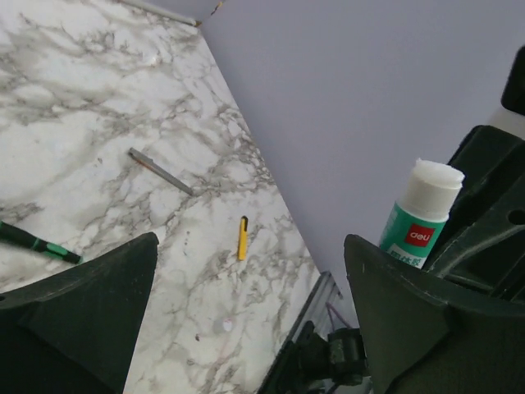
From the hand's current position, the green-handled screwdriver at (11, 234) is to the left.
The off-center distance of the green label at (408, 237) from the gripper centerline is 6.0 cm right.
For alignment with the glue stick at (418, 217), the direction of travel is right.
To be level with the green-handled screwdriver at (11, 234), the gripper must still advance 8.7 cm.
